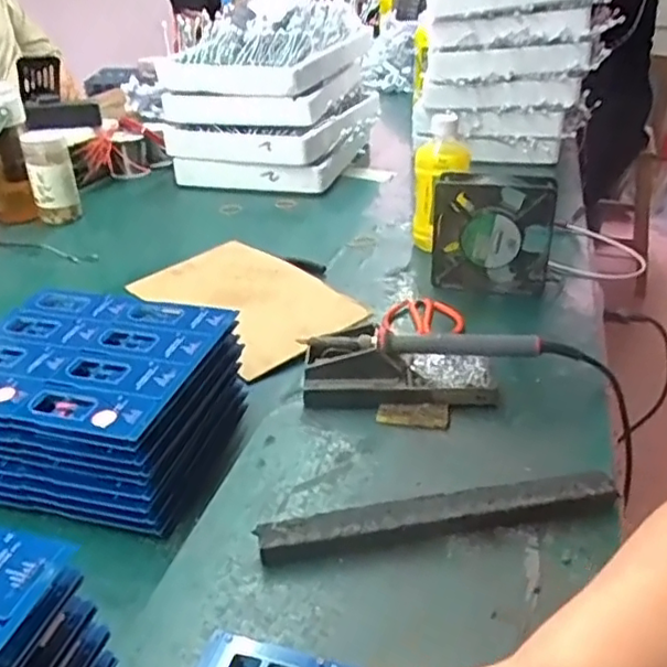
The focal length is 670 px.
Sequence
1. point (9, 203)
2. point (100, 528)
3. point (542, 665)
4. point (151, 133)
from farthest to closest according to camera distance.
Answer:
point (151, 133), point (9, 203), point (100, 528), point (542, 665)

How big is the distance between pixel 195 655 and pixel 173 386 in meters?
0.174

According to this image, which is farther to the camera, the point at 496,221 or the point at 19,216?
the point at 19,216

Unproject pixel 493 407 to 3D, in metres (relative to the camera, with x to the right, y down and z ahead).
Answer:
(0.132, 0.061, 0.558)

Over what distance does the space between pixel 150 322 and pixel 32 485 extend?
0.152 meters

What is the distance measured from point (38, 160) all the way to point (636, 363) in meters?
0.830

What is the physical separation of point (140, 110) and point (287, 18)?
0.559m

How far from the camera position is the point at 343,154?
3.576 feet

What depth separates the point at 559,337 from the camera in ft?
2.401

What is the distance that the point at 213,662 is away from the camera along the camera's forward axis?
353 mm

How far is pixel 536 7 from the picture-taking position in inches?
39.70

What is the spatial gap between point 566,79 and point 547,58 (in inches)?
1.84

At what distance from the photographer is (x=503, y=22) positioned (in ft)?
3.407

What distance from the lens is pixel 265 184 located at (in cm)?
104.2

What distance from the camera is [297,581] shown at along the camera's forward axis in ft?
1.355

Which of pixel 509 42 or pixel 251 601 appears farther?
pixel 509 42

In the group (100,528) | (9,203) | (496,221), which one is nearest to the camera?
(100,528)

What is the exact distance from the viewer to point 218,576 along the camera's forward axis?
0.420 metres

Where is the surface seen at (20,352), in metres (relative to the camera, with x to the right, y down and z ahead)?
(-0.238, 0.014, 0.506)

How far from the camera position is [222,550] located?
1.432 ft

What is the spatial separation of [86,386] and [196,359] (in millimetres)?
80

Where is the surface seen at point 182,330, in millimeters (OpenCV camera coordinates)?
(-118, -3, 524)

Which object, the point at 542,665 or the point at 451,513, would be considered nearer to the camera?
the point at 542,665
